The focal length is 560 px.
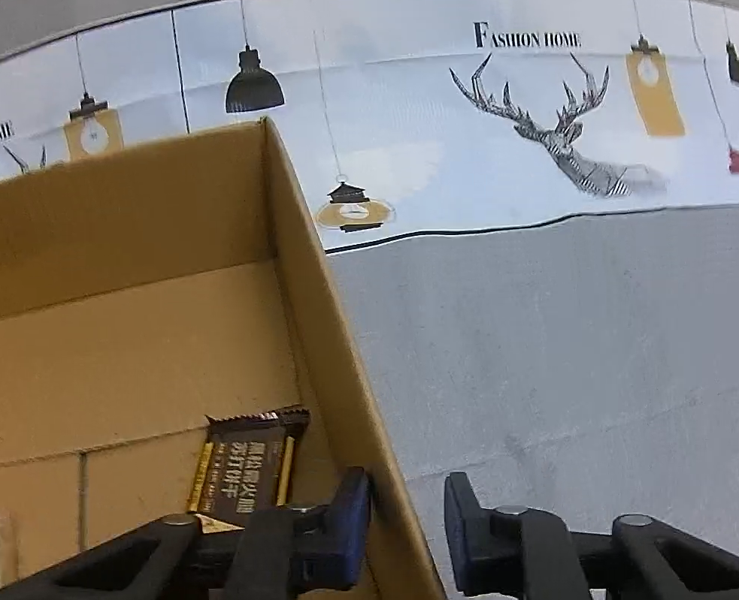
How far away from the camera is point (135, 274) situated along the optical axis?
361mm

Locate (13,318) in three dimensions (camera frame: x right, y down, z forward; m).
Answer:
(-0.257, 0.007, 0.348)

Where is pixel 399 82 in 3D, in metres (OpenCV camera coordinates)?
(0.028, -0.228, 0.556)

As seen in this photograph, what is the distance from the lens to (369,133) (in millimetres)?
553

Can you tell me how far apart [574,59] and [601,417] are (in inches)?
17.80

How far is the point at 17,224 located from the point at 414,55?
0.417 metres

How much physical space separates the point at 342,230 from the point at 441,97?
8.06 inches

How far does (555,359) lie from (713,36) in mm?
583

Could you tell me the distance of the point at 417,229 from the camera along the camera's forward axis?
46.3 cm

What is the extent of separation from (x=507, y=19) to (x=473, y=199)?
0.238 metres

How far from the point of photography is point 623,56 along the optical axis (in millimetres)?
578

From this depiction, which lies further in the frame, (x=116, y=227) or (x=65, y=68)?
(x=65, y=68)

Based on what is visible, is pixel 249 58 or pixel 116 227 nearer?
pixel 116 227

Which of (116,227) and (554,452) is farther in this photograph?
(116,227)

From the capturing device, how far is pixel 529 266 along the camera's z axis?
0.417 meters

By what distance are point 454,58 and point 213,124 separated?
258 mm

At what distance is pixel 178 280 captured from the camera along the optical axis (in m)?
0.369

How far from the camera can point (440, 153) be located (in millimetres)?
542

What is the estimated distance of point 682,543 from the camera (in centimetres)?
7.4

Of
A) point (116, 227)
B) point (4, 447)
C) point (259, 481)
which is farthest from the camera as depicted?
point (116, 227)

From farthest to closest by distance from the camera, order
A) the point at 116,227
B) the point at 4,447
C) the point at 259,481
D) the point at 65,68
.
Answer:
the point at 65,68
the point at 116,227
the point at 4,447
the point at 259,481

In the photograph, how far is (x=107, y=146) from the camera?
1.684ft

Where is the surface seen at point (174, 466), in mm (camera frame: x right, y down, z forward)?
(-98, 81, 260)
